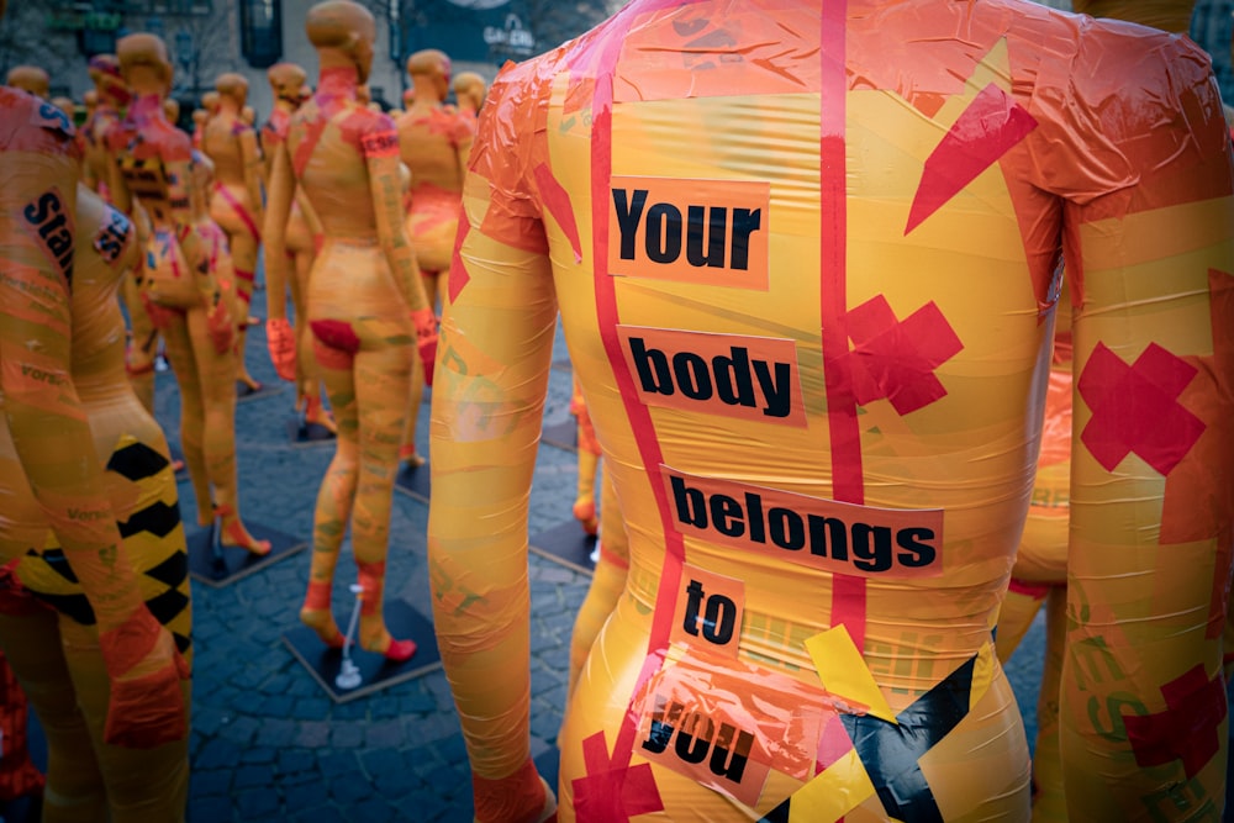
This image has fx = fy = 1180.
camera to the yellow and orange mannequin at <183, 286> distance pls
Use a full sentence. From the look of it, the yellow and orange mannequin at <183, 286> is 372cm from the camera.
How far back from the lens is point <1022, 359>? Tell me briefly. Point <1022, 359> appears at a camera distance of 122cm.
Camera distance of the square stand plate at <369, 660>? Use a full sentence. The estimated depth of the square stand plate at <369, 660> from the camera is 330cm.
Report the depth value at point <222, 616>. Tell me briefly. Point <222, 616> appears at a camera distance of 358cm.
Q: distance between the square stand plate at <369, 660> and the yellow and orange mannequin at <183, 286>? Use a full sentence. The straight-line distance between the square stand plate at <369, 660> and the yellow and orange mannequin at <183, 286> is 136cm.
